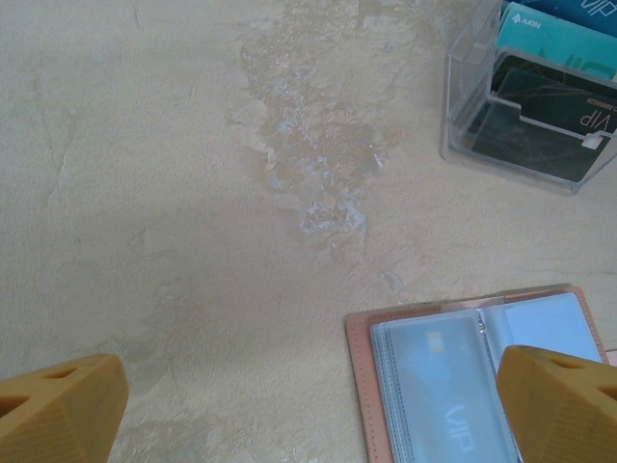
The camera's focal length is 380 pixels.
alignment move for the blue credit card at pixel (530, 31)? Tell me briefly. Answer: The offset is 0.141m to the right and 0.081m up.
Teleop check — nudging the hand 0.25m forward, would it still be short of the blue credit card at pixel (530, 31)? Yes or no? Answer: no
